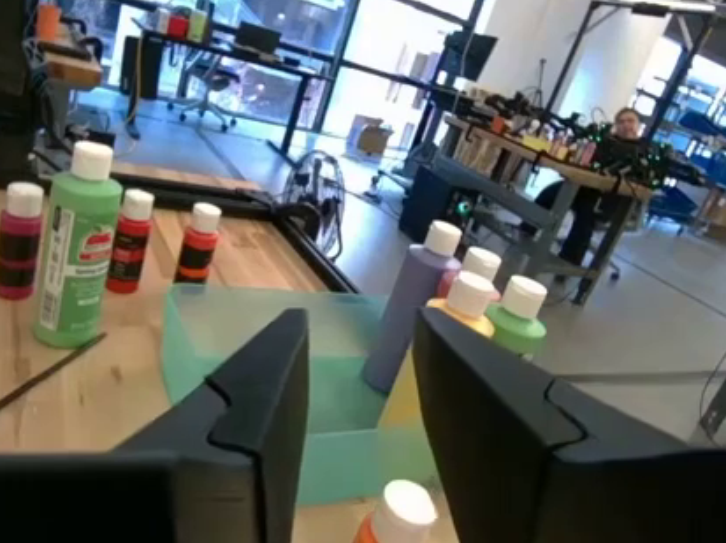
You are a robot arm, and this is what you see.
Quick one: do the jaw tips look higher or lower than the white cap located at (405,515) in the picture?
Higher
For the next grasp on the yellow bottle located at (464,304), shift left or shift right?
Right
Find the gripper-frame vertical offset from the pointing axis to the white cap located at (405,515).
0.154 metres down
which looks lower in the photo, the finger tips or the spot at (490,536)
The spot at (490,536)
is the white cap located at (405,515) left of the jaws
No
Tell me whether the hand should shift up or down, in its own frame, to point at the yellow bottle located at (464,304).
Down
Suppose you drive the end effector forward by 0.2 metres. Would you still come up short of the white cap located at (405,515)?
No
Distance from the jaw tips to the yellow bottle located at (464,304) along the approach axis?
0.247 metres
